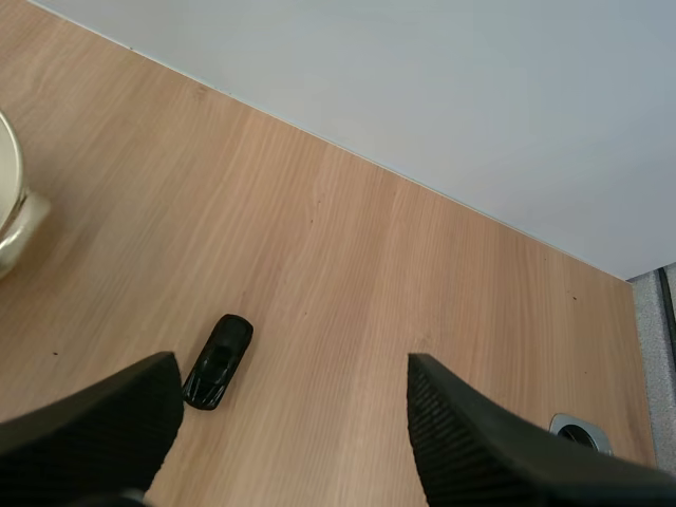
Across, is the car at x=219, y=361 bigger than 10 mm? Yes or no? Yes.
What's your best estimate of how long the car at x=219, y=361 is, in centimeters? Around 6.8 cm long.
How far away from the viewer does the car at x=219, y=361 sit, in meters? Depth: 0.283 m.
